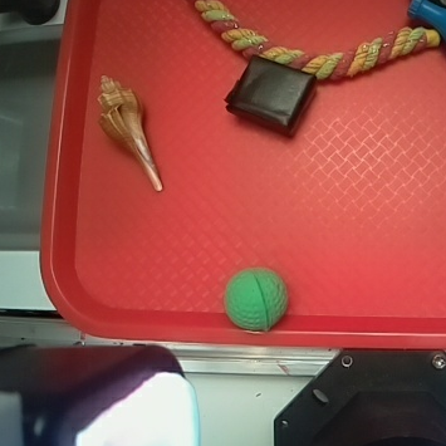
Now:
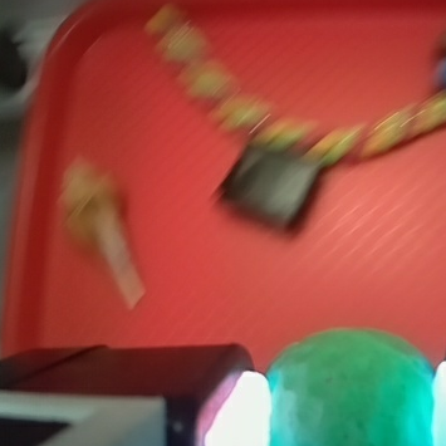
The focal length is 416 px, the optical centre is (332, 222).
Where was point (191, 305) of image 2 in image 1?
[205, 195]
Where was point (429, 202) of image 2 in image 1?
[400, 113]
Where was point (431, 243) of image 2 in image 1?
[401, 145]
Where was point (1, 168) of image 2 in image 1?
[35, 85]
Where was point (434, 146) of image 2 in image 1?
[405, 68]
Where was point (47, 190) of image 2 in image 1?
[79, 100]
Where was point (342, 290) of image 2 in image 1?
[329, 182]
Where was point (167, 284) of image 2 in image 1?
[185, 178]
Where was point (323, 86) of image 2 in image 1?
[315, 16]
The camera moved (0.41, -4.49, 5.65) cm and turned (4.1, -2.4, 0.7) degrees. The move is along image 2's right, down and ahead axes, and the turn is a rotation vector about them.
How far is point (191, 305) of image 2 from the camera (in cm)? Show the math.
In image 1: (205, 195)
Lens distortion: small
Corrected for the turn = (205, 195) rotated by (-4.1, 2.4, -0.7) degrees = (224, 226)
Parallax in y = 226 - 305 = -79 px
Pixels from centre = 226 - 222 = 4 px
Depth = (focal length · move down - pixels from centre · move ahead) / parallax = (416 · (-4.49) - 4 · 5.65) / (-79) = (-1867.84 - 22.6) / (-79) = -1890.44 / (-79) = 23.9 cm
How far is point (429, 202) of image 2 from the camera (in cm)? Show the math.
In image 1: (400, 113)
Lens distortion: small
Corrected for the turn = (400, 113) rotated by (-4.1, 2.4, -0.7) degrees = (416, 143)
Parallax in y = 143 - 202 = -59 px
Pixels from centre = 143 - 222 = -79 px
Depth = (focal length · move down - pixels from centre · move ahead) / parallax = (416 · (-4.49) - (-79) · 5.65) / (-59) = (-1867.84 - (-446.35)) / (-59) = -1421.49 / (-59) = 24.1 cm
